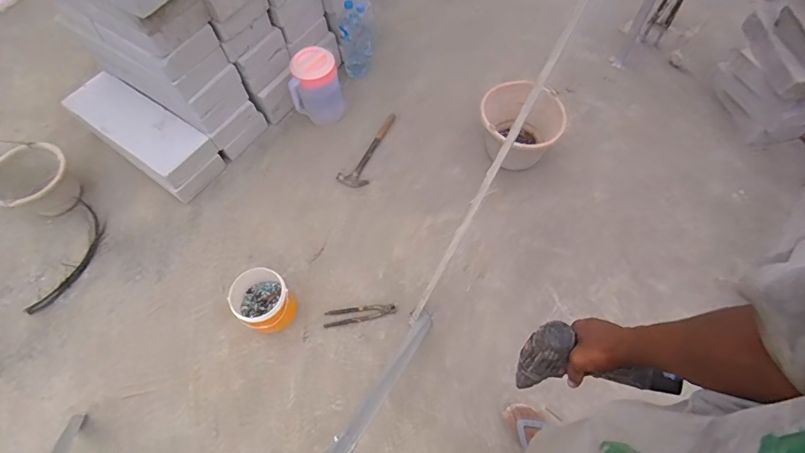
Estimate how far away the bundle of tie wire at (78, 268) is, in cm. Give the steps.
Edges: (85, 201), (29, 315)
True span: about 42.2 cm
Apparent span = sqrt((85 - 29)^2 + (315 - 201)^2) = 127 px
Focal length: about 440 px
Distance = focal length * true span / apparent span = 440 * 42.2 / 127 = 146.2 cm
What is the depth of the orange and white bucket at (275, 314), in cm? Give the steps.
Edges: (227, 301), (297, 301)
True span: about 20.7 cm
Apparent span = 297 - 227 = 70 px
Distance = focal length * true span / apparent span = 440 * 20.7 / 70 = 130.1 cm
